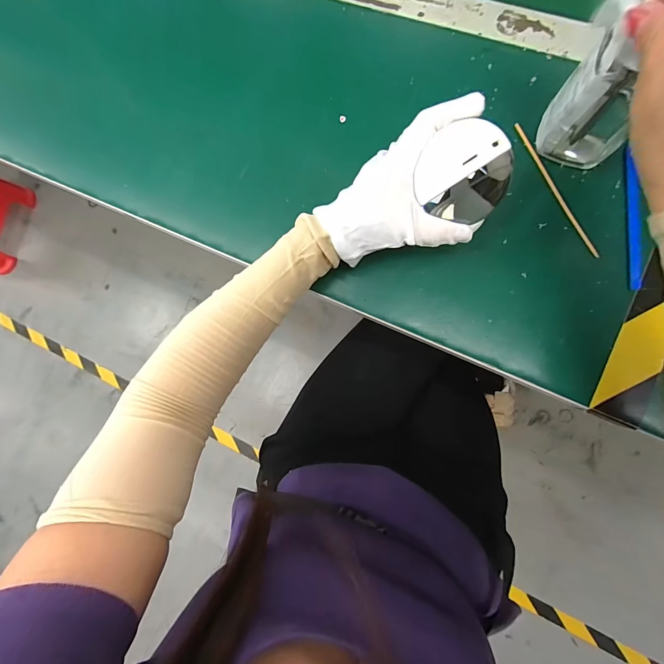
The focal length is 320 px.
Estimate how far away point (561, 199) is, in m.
0.290
